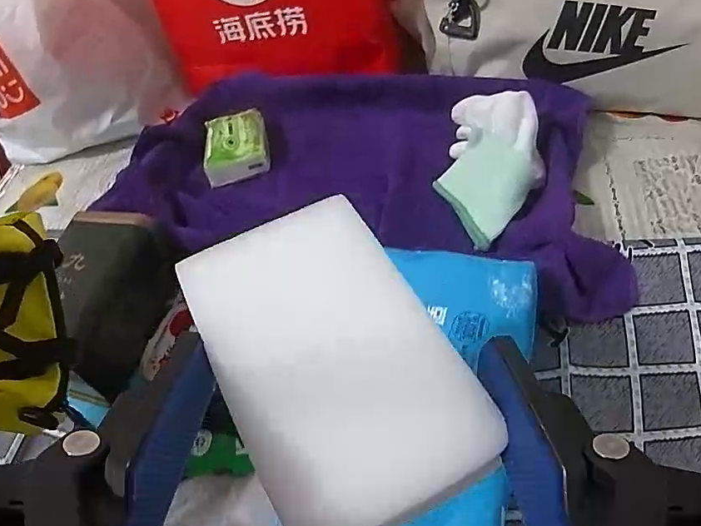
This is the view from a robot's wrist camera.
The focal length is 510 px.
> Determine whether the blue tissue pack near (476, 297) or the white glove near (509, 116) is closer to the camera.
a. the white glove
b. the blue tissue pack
b
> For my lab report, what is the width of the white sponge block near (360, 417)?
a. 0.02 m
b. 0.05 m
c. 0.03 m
b
